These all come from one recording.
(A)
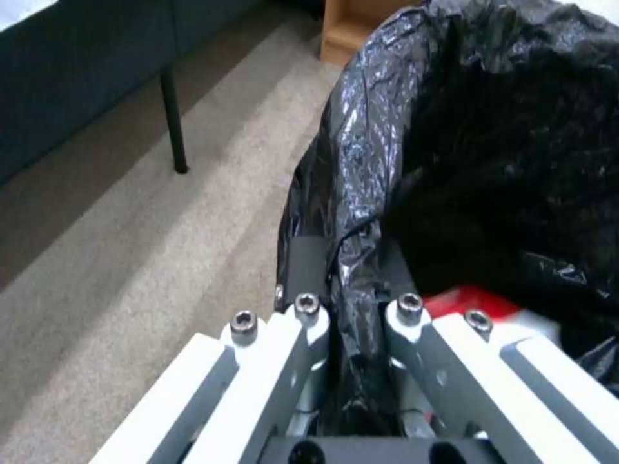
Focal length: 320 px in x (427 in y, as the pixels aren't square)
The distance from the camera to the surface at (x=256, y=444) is 6.3 centimeters.
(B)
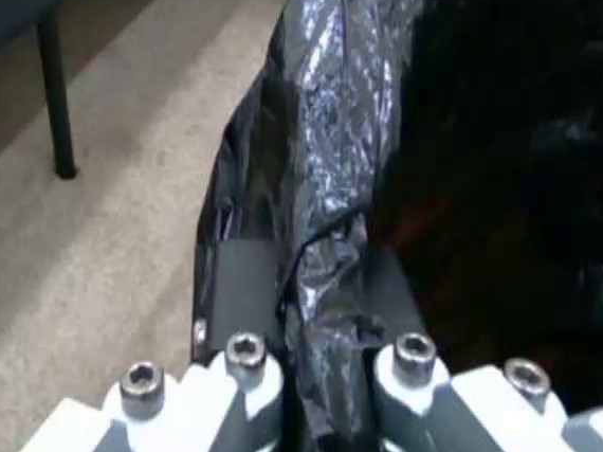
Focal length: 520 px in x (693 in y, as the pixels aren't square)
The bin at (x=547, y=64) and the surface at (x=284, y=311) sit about 13.2 centimeters from each other.
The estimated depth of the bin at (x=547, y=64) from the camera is 18.5 centimeters.
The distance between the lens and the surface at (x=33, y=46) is 83.1 centimeters.
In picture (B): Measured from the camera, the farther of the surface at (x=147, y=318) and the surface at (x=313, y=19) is the surface at (x=147, y=318).
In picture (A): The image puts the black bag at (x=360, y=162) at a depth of 10.9 centimeters.
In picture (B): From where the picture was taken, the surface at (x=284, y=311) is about 10.1 centimeters away.
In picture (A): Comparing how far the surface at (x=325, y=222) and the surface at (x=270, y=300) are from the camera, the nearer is the surface at (x=325, y=222).
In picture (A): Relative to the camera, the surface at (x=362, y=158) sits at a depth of 10.9 centimeters.
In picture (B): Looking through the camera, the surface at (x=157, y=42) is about 91.0 centimeters away.
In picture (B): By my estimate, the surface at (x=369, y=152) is 10.9 centimeters from the camera.
